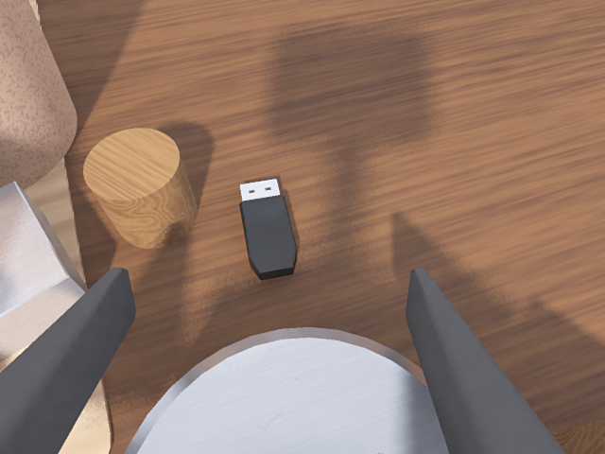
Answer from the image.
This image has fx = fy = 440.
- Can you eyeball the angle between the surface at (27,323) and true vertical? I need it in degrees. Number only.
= 0
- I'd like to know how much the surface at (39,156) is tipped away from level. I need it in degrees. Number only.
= 84
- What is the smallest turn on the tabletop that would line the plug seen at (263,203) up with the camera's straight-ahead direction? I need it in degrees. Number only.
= 13
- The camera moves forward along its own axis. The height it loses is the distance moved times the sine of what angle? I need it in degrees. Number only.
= 58
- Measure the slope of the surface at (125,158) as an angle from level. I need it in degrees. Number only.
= 0
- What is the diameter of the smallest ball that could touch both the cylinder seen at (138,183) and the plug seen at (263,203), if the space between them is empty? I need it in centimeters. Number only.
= 1.7
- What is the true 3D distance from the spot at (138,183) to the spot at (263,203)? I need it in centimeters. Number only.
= 4.3
